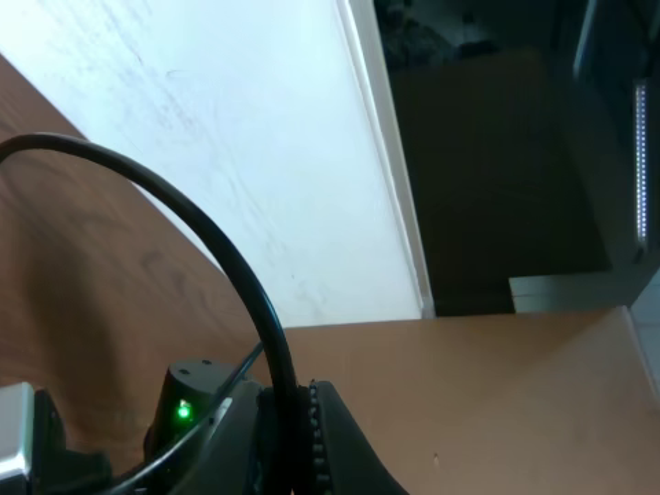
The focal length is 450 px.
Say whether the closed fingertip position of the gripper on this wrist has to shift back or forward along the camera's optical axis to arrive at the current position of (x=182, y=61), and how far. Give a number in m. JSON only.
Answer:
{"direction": "forward", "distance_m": 0.362}

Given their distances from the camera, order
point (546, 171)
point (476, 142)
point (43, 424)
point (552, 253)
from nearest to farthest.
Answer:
1. point (43, 424)
2. point (476, 142)
3. point (546, 171)
4. point (552, 253)

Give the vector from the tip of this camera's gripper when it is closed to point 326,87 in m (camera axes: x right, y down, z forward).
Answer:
(0.005, -0.210, 0.397)

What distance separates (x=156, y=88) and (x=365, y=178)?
0.296 meters

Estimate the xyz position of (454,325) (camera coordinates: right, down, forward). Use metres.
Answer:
(0.279, 0.177, 1.043)

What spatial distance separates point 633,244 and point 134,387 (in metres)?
1.095

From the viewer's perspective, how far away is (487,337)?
101.3 cm

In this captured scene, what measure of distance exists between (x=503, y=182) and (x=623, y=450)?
1.766ft

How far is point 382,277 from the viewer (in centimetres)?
88.9

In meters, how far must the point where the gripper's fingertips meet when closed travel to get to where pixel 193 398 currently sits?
0.167

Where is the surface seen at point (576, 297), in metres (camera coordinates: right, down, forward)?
(0.553, 0.113, 1.056)

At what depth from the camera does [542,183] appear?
3.007 feet

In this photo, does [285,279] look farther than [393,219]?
Yes

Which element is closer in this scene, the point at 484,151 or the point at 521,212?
the point at 484,151

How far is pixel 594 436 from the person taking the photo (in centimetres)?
88.2

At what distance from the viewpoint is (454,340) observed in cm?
102.8

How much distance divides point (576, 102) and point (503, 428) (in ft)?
2.041

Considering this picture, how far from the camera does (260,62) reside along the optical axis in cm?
46.2

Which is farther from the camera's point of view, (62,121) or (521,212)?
(521,212)

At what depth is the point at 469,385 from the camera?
975 mm

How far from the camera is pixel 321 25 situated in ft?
1.399

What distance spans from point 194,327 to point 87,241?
10.76 inches

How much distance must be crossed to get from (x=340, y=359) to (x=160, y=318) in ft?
1.700

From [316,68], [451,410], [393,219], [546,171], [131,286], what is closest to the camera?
[316,68]

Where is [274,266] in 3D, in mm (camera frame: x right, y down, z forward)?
(-110, 36, 860)

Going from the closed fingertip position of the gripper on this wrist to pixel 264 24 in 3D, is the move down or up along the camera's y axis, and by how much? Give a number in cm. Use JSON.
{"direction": "up", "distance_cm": 24.8}

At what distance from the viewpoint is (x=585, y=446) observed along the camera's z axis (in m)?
0.878
